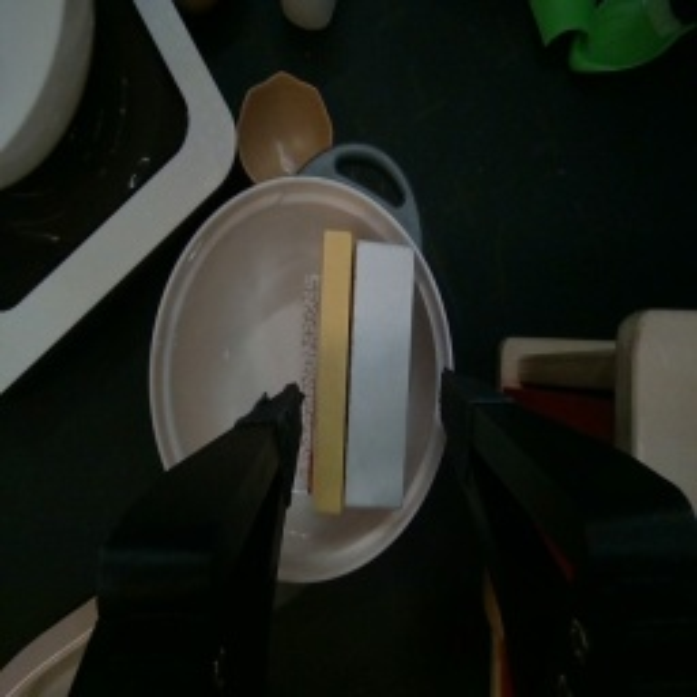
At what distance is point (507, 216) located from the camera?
0.221 metres

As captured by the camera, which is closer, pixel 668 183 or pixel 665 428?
pixel 665 428

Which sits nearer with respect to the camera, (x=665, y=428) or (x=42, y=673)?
(x=665, y=428)

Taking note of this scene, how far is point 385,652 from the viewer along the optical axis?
20.9 centimetres

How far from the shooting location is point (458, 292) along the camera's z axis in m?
0.219

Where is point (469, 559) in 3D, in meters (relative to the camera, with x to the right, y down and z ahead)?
(0.059, 0.079, 0.211)

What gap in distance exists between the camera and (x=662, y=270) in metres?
0.219

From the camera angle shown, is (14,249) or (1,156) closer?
(1,156)

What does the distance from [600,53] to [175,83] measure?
0.689 ft

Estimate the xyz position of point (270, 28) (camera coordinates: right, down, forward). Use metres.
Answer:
(-0.042, -0.127, 0.226)

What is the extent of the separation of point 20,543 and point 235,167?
6.95 inches

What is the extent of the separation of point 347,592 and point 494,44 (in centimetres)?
22.6

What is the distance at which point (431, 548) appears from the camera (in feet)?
0.693

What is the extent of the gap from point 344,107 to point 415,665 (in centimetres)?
21.5

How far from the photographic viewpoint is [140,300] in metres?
0.217

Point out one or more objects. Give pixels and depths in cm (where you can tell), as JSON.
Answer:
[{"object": "egg sushi", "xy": [344, 368]}, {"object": "small brown cup", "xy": [284, 115], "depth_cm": 20.4}, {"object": "white lidless pot", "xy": [235, 314]}]

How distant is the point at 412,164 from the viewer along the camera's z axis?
22.2 cm

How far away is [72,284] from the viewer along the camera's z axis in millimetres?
186
